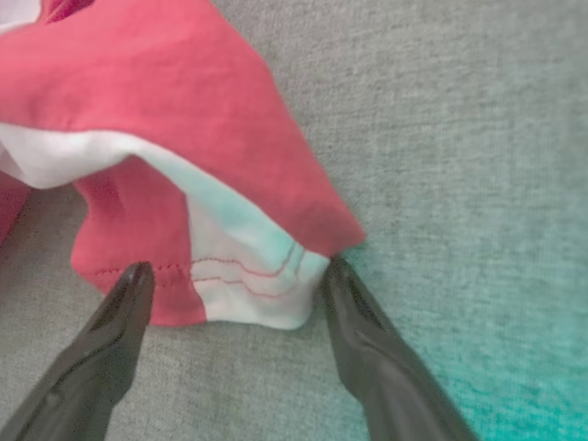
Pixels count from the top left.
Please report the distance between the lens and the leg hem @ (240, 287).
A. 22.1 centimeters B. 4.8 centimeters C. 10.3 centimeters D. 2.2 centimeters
C
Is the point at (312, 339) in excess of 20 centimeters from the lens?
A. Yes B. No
B
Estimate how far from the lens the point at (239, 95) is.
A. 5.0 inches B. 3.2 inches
B
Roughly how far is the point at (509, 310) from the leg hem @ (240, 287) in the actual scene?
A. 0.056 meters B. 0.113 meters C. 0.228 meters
A
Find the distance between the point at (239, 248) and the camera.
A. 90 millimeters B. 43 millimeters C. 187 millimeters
A
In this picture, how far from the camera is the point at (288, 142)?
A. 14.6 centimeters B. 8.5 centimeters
B
